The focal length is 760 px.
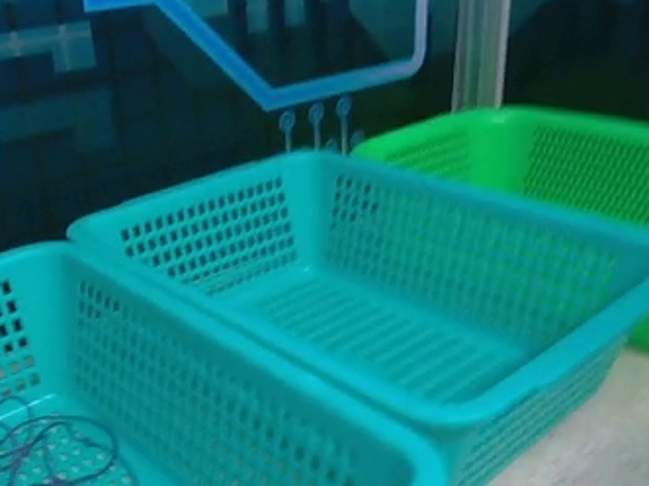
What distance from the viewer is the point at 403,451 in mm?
307

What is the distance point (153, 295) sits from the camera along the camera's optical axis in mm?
436

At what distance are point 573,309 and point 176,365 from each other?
0.915 feet

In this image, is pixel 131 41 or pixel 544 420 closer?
pixel 544 420

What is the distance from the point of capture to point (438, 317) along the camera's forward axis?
0.611m

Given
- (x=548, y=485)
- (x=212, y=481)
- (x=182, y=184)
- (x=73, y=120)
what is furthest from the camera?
(x=182, y=184)

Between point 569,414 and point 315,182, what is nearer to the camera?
point 569,414

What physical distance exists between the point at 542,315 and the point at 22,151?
0.396 meters

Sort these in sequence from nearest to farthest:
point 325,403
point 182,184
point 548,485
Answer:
point 325,403, point 548,485, point 182,184

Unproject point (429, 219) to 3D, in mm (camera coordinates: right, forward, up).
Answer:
(81, 612, 18)

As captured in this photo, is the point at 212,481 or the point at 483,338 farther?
the point at 483,338

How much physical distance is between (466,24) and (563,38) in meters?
0.103

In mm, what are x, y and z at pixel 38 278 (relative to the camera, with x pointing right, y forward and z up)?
(-194, 500, -24)

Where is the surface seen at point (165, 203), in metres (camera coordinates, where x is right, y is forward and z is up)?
(-0.126, 0.593, 0.030)

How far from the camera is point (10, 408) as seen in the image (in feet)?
1.613

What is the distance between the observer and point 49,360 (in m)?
0.509

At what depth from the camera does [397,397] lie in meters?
0.341

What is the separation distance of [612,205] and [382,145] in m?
0.239

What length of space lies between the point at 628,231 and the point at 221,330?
0.281 metres

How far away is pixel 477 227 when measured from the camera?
582mm

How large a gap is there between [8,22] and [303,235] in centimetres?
30.2

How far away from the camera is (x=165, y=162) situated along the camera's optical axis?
641 millimetres

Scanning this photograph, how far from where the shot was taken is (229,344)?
385mm
